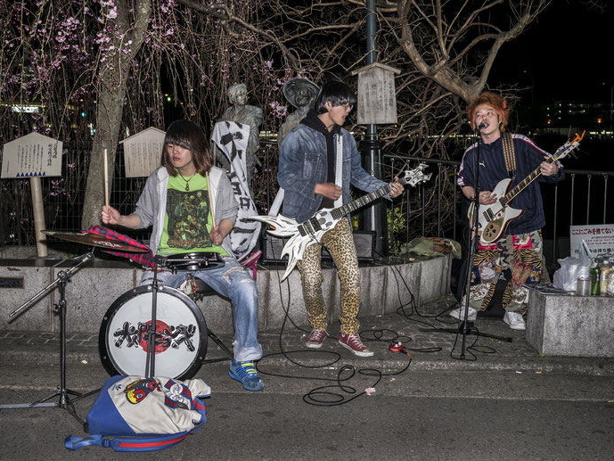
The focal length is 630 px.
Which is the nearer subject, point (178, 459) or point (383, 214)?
point (178, 459)

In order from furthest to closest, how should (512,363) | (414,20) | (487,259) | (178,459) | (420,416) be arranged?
(414,20), (487,259), (512,363), (420,416), (178,459)

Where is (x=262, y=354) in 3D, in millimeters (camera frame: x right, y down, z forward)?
(-359, 997, 5062)

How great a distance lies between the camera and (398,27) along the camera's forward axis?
8.46 meters

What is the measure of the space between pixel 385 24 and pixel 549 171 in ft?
13.2

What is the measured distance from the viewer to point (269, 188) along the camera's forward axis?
25.6 ft

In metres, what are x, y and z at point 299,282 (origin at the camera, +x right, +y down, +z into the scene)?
(-0.07, 0.49, 6.00)

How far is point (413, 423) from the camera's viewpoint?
13.3 ft

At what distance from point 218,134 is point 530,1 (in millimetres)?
4723

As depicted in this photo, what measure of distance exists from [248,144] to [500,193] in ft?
8.02

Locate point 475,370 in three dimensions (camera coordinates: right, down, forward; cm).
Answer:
(136, 113, 509)

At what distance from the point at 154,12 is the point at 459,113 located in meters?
4.66

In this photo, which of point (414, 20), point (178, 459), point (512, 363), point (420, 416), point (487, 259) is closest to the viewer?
point (178, 459)

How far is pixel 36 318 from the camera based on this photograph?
5.78 metres

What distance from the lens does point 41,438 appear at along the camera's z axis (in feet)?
12.2

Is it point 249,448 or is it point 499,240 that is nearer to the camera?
point 249,448

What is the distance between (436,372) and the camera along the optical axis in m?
5.08

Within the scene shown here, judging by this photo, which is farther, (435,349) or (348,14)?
(348,14)

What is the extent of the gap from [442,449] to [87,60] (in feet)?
18.7

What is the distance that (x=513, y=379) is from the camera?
4.87 m

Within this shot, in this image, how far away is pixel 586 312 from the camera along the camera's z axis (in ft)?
17.0

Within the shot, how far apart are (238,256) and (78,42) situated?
3578 mm

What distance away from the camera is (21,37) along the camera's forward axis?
5.96m
